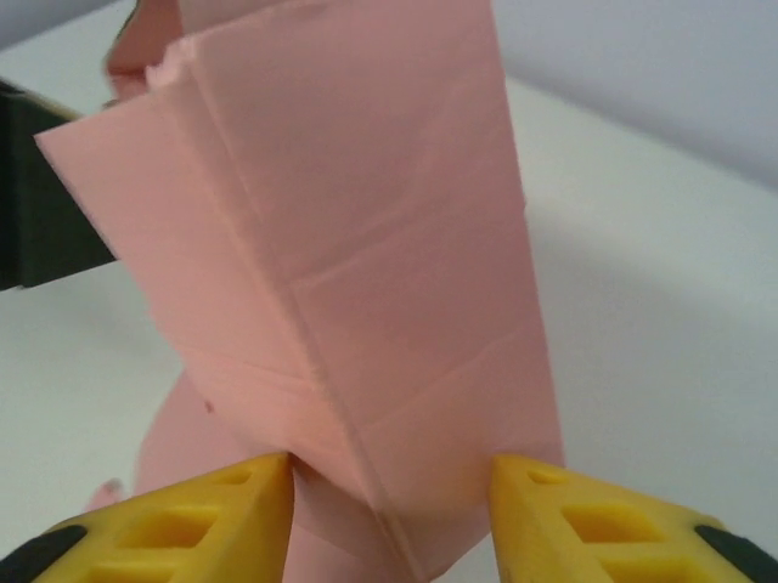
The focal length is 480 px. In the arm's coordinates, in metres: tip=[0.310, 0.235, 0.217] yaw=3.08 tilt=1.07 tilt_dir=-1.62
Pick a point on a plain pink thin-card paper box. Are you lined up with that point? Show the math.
Plain pink thin-card paper box: at (298, 173)
Where the gripper would land, going straight down: (396, 471)
Error right in the picture ≈ -0.012 m
Error up in the picture ≈ 0.025 m
Picture right, in the arm's axes = (cos(yaw), sin(yaw)) = (cos(3.08), sin(3.08)) = (-0.998, 0.062)
Picture up, in the arm's axes = (-sin(yaw), cos(yaw)) = (-0.062, -0.998)
Move = error right × picture right + error up × picture up = -0.012 × (-0.998, 0.062) + 0.025 × (-0.062, -0.998) = (0.010, -0.026) m
Target = tip + move = (0.310, 0.235) + (0.010, -0.026) = (0.320, 0.209) m
Distance to move = √(0.010² + (-0.026)²) = 0.028 m
Lined up (within 0.02 m)? 0.028 ≥ 0.02, so no
